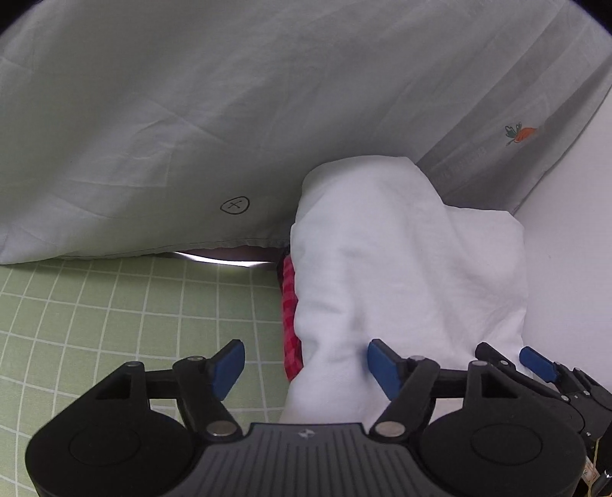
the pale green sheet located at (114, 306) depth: 7.6 in
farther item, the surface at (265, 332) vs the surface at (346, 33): The surface at (265, 332)
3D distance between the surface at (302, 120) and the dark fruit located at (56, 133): No dark fruit in view
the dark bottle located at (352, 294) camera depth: Not in this picture
